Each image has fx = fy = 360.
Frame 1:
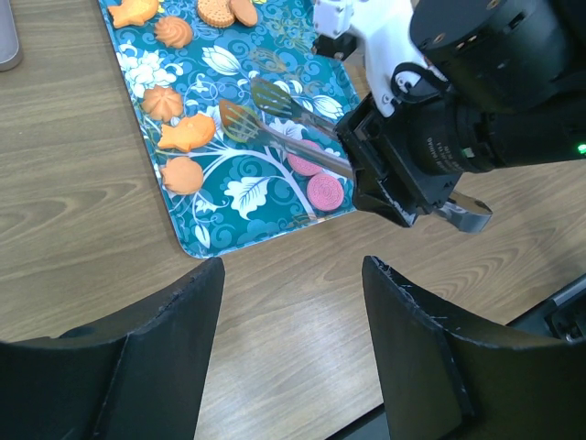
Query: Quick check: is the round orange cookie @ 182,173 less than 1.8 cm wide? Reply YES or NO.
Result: NO
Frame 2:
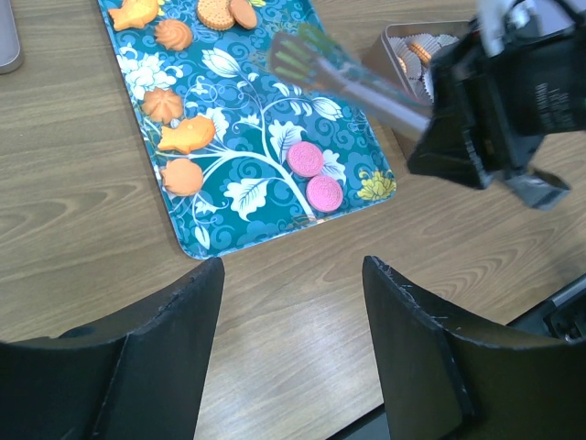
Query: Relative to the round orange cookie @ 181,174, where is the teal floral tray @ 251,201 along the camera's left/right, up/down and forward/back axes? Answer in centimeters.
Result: 6.5 cm right, 2.5 cm down, 3.1 cm forward
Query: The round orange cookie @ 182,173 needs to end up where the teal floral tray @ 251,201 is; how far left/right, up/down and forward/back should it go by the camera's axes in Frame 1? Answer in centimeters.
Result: 6.4 cm right, 2.5 cm down, 3.1 cm forward
